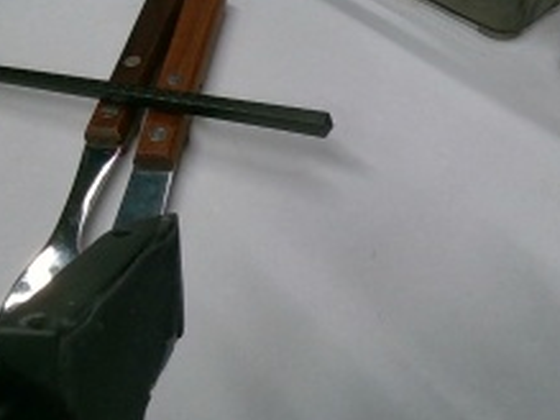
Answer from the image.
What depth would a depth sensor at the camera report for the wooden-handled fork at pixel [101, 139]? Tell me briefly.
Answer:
It's roughly 18.8 centimetres from the lens.
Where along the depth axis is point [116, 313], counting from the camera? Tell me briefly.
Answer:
7.5 centimetres.
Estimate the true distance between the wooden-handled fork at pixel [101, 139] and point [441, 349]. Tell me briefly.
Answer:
My estimate is 12.5 centimetres.
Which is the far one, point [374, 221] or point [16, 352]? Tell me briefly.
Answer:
Point [374, 221] is deeper.
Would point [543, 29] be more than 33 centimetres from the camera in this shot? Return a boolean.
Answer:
False
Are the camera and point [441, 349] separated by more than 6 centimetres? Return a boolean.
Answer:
True
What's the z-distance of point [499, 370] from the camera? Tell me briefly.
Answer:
Somewhere near 13.4 centimetres.
